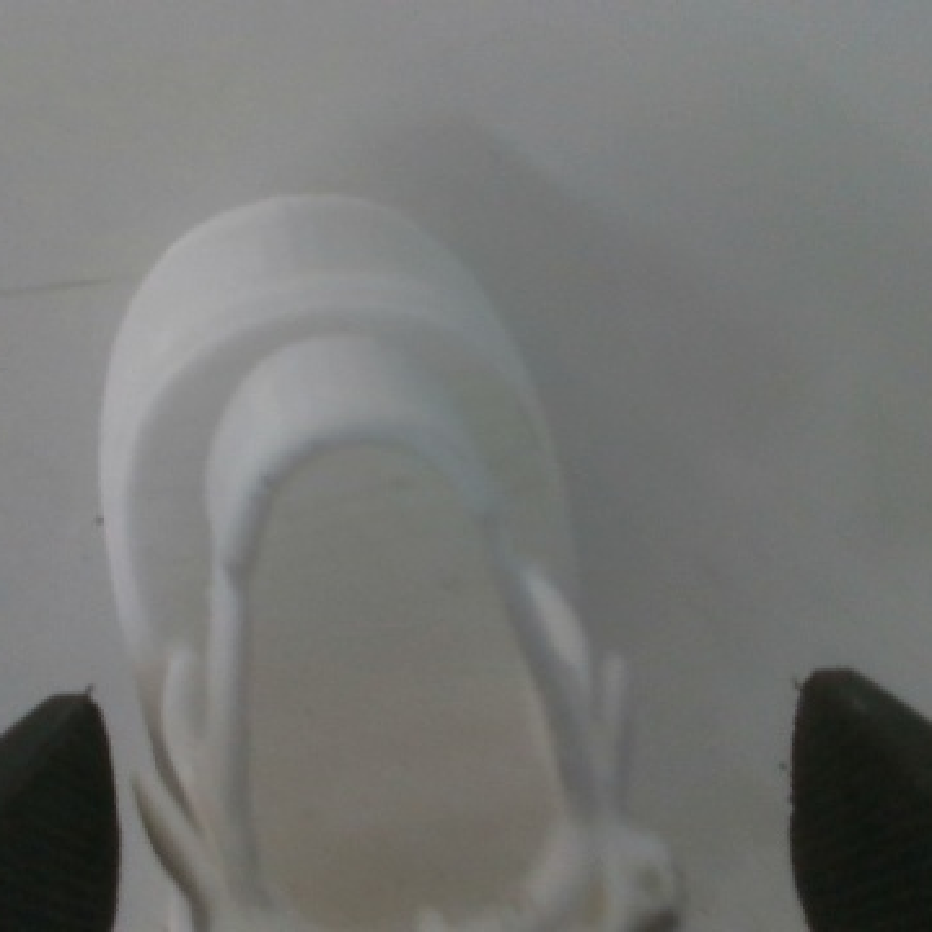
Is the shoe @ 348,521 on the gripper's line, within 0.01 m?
No.
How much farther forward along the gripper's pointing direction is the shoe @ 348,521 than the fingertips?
1.8 cm.
